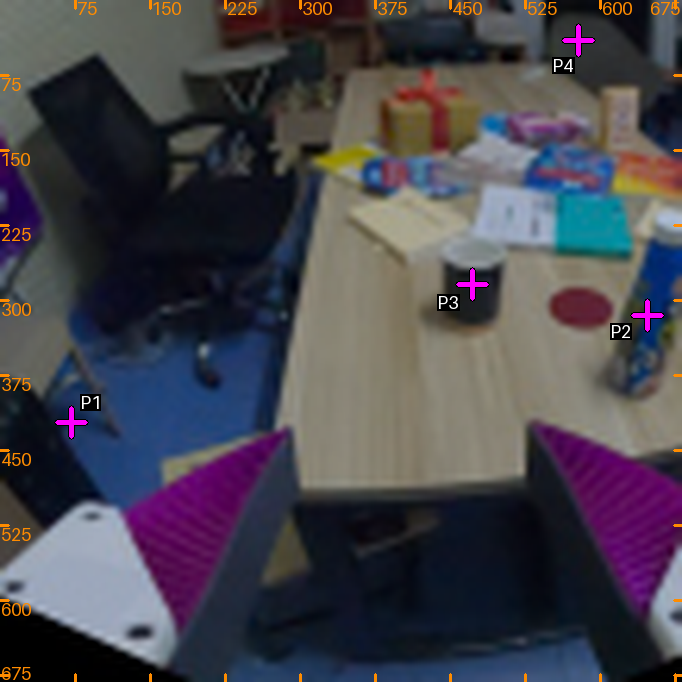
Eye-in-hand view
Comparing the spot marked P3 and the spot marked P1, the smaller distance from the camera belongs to the spot marked P3.
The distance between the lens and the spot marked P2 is 51 centimetres.
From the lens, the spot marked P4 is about 258 centimetres away.
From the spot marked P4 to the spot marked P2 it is 286 centimetres.
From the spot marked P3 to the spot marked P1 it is 151 centimetres.
